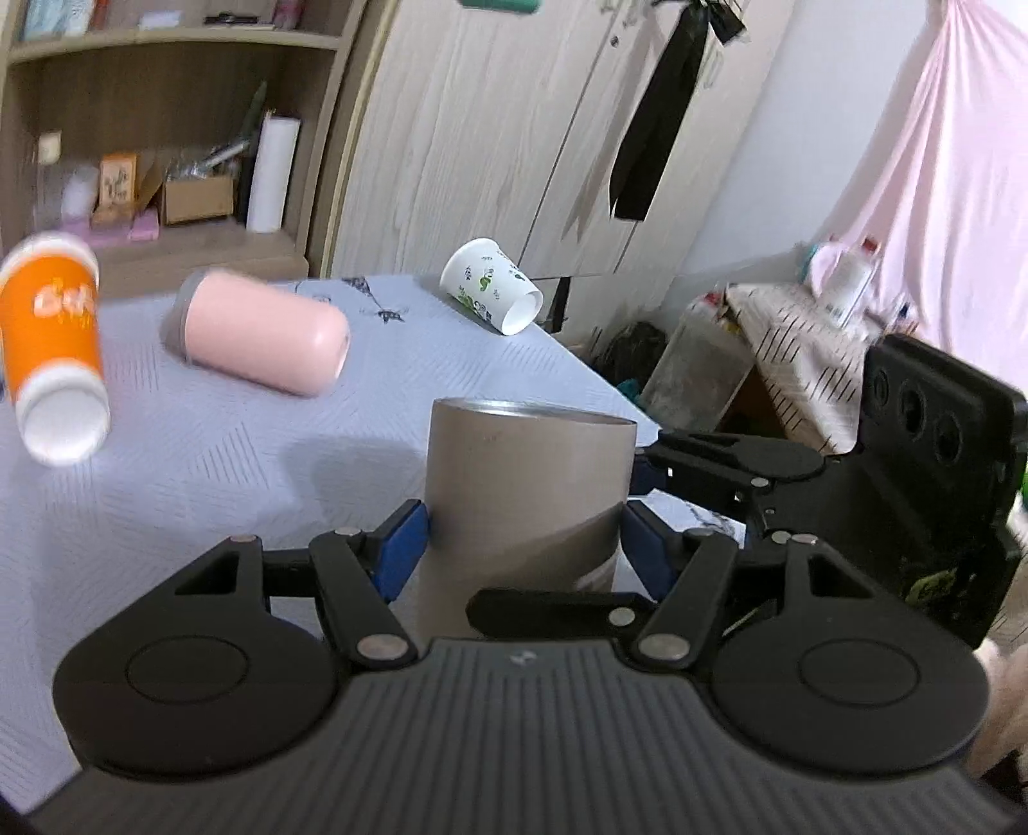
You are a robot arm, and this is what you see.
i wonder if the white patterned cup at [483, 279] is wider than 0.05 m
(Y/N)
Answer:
Y.
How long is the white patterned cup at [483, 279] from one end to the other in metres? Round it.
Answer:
0.10 m.
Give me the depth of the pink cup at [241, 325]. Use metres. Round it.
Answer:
0.26 m.
